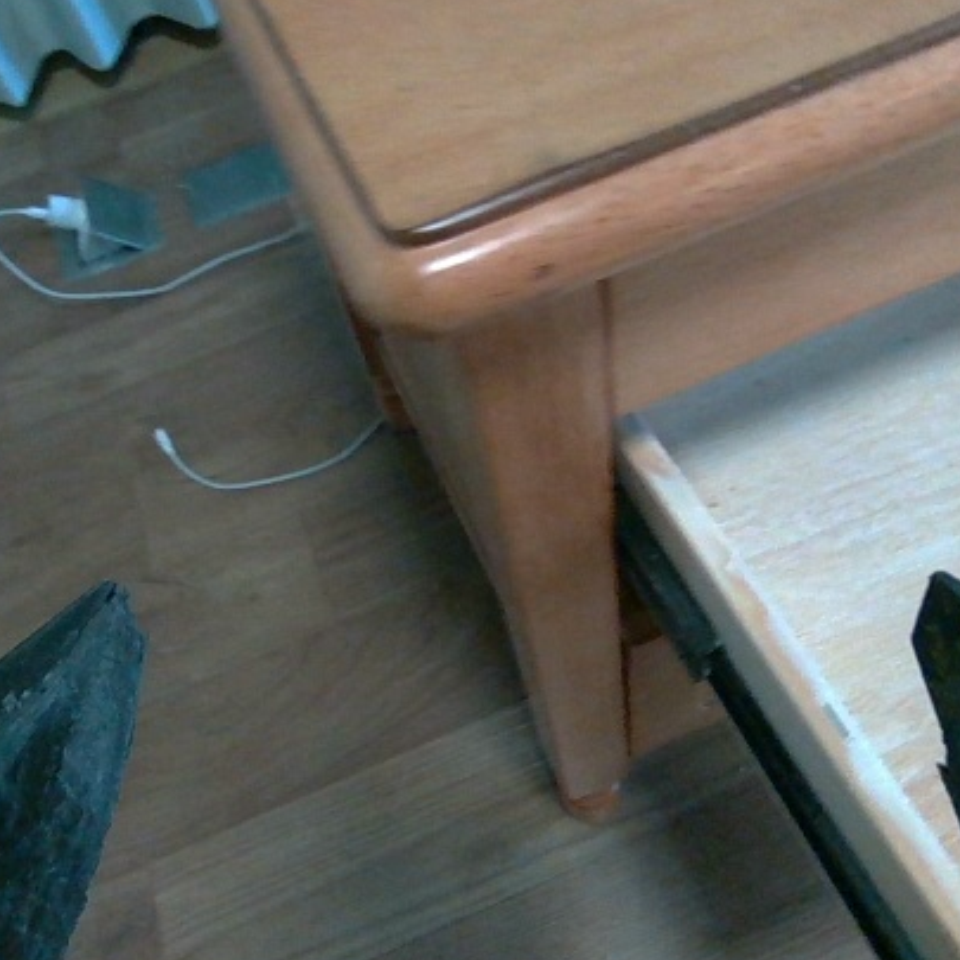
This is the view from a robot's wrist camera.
Still short of the drawer at (856, 463) after the jaws advance 55 centimetres straight ahead? True or false?
false

Sideways distance, fingertips to the drawer at (856, 463) in centimeters? Answer in a sentence.
Laterally, the drawer at (856, 463) lies away from the gripper tips by 15.7 centimetres to the right.

